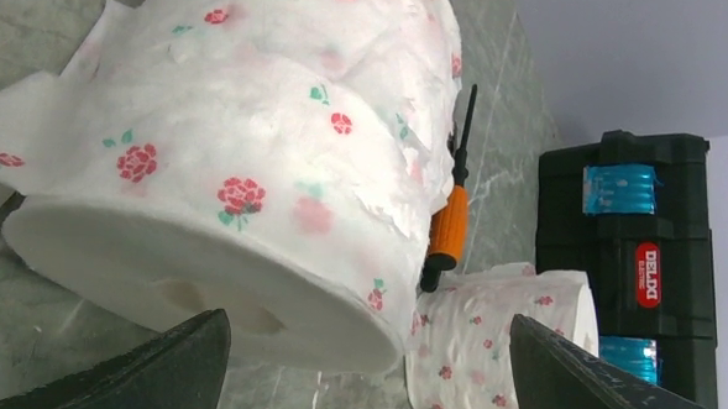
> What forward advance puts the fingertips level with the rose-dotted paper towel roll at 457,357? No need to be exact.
Close to 9 centimeters.
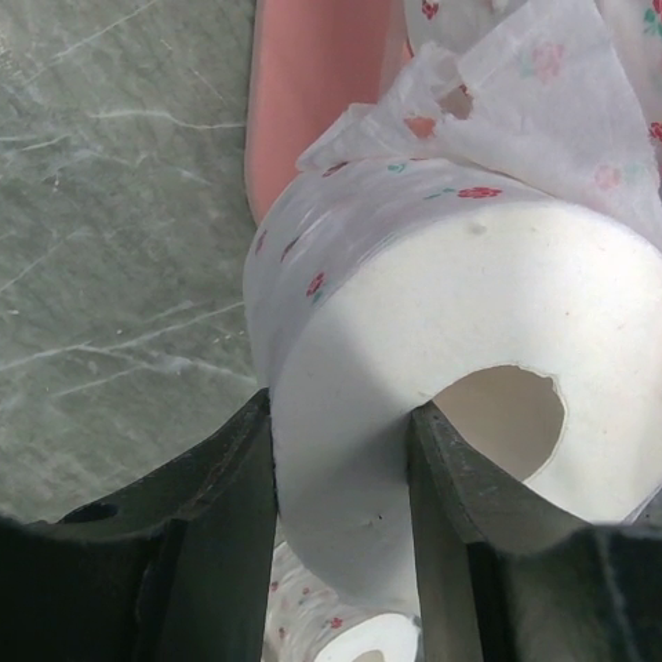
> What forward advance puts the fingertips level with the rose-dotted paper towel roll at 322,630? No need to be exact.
Close to 3 centimeters.
